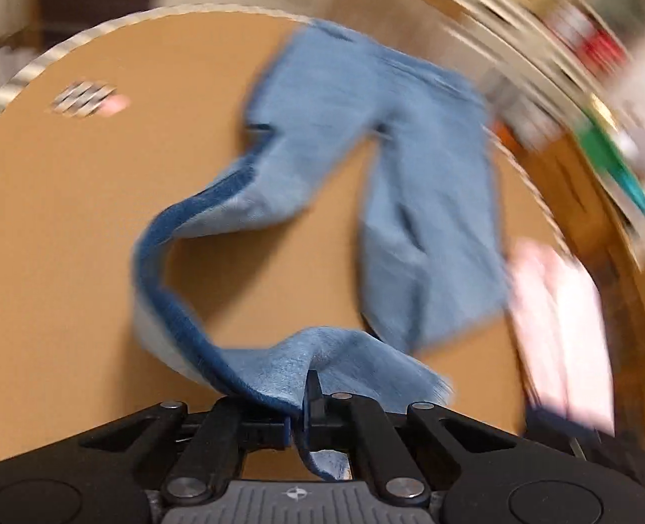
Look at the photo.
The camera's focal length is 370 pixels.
Of the spot at x=152, y=518 and the spot at x=523, y=98, the camera is closer to the spot at x=152, y=518.
The spot at x=368, y=492 sits 5.9 cm from the camera.
With the spot at x=355, y=1 set to zero depth, the spot at x=503, y=110 sits at 33.9 cm.
